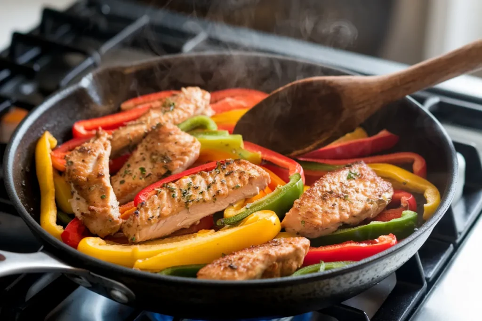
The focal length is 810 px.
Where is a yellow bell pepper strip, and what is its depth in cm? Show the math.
Location: (216, 242)
Endpoints: (134, 267), (278, 222)
Apparent size = sqrt((278 - 134)^2 + (267 - 222)^2) = 151 px
Physical size: about 9.2 cm
Distance from the camera = focal length * physical size / apparent size = 810 * 9.2 / 151 = 49.4 cm
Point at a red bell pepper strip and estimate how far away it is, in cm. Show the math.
Location: (381, 158)
Endpoints: (298, 158), (426, 163)
Apparent size = sqrt((426 - 298)^2 + (163 - 158)^2) = 128 px
Physical size: about 9.5 cm
Distance from the camera = focal length * physical size / apparent size = 810 * 9.5 / 128 = 60.1 cm
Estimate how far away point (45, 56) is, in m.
0.761
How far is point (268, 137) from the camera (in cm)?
60.9
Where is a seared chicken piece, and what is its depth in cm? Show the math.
Location: (195, 199)
Endpoints: (124, 231), (262, 169)
Apparent size = sqrt((262 - 124)^2 + (231 - 169)^2) = 151 px
Physical size: about 9.9 cm
Distance from the camera = focal length * physical size / apparent size = 810 * 9.9 / 151 = 53.1 cm
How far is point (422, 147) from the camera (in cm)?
60.3
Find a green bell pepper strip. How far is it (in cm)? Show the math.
Location: (372, 231)
Endpoints: (312, 242), (417, 221)
Apparent size = sqrt((417 - 312)^2 + (242 - 221)^2) = 107 px
Physical size: about 6.8 cm
Distance from the camera = focal length * physical size / apparent size = 810 * 6.8 / 107 = 51.5 cm
